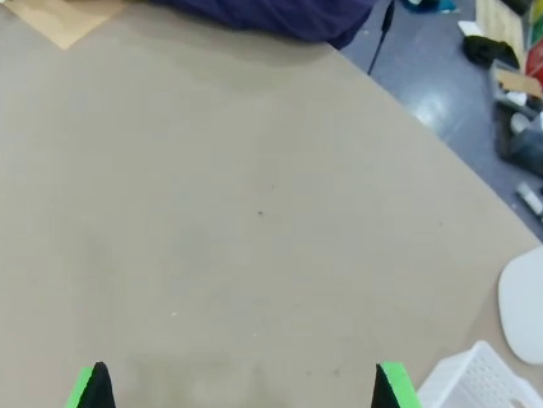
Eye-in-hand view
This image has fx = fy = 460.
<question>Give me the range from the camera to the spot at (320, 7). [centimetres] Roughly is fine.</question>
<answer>Around 50 centimetres.</answer>
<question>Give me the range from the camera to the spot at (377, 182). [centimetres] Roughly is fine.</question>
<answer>Around 51 centimetres.</answer>
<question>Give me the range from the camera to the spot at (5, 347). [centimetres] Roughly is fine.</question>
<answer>Around 36 centimetres.</answer>
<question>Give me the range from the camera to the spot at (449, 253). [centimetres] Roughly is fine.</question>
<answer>Around 49 centimetres.</answer>
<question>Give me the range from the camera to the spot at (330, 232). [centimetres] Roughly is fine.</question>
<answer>Around 47 centimetres.</answer>
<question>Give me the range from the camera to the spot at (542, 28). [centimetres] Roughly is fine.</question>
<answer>Around 201 centimetres.</answer>
